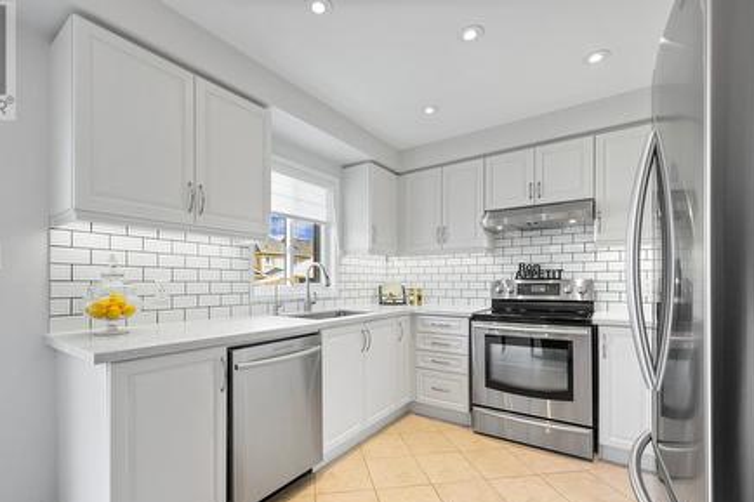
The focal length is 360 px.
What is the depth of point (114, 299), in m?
1.648
